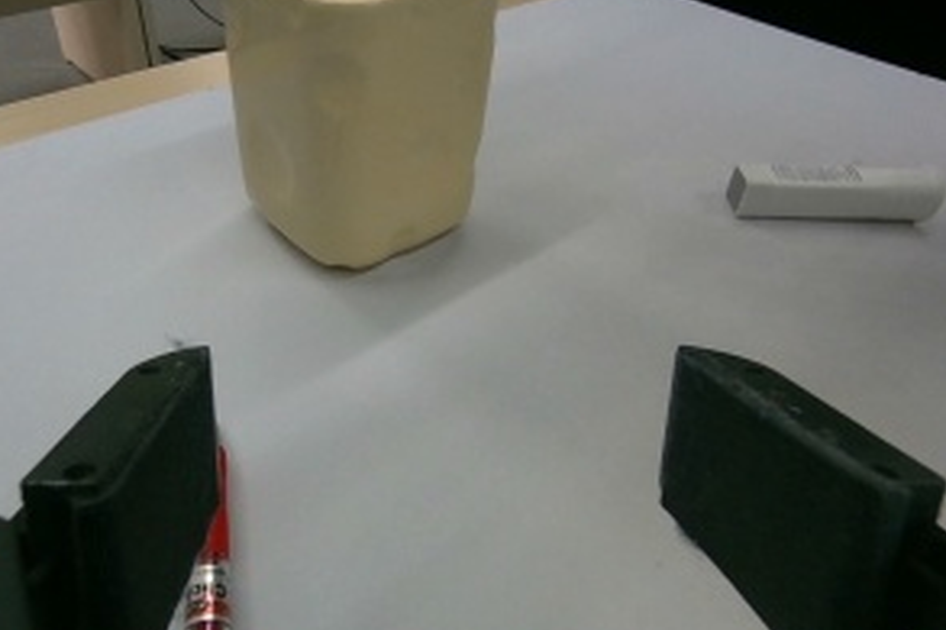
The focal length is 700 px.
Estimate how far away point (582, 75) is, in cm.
45.5
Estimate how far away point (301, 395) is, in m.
0.246
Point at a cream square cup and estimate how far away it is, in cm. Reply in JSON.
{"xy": [356, 27], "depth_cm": 21.8}
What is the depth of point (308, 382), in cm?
25.1
